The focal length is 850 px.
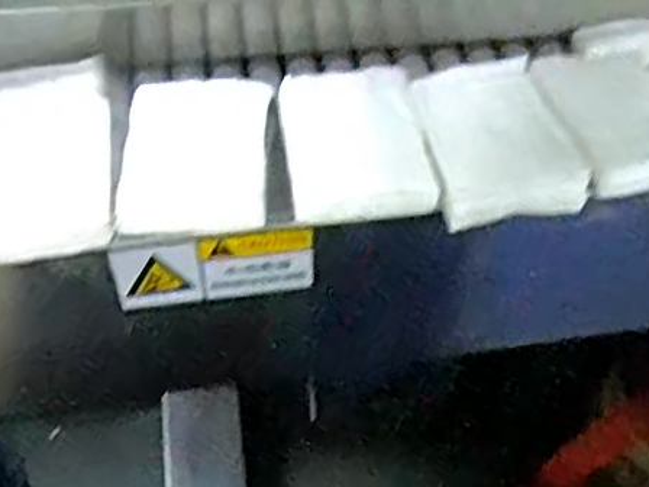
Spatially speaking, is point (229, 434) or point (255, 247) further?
point (229, 434)

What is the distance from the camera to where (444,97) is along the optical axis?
1.540 ft

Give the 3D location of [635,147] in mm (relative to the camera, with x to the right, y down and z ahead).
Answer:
(167, -52, 450)

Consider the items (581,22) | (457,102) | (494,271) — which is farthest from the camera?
(494,271)

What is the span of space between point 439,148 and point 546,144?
0.055m

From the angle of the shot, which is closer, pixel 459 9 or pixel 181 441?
pixel 459 9

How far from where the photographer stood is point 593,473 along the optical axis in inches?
46.36

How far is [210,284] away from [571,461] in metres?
0.890

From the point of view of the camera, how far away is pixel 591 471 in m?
1.180

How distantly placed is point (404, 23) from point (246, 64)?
12.6 centimetres

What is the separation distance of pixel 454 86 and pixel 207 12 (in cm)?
24.0

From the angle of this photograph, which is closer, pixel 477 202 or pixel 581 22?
pixel 477 202

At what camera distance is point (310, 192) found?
0.436 m

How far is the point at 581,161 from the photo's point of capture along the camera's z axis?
16.66 inches

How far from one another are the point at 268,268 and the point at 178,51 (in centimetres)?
23.1

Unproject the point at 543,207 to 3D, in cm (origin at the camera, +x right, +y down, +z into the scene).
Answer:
(11.1, -1.8, 42.7)

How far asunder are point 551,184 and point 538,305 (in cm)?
70.5

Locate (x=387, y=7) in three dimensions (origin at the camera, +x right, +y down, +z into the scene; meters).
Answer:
(0.047, -0.177, 0.636)

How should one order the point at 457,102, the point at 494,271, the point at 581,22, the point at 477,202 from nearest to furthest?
the point at 477,202
the point at 457,102
the point at 581,22
the point at 494,271

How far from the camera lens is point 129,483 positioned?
1209mm

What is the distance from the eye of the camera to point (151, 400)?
1.174m

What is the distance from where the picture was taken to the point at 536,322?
44.02 inches

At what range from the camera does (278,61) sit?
23.96 inches
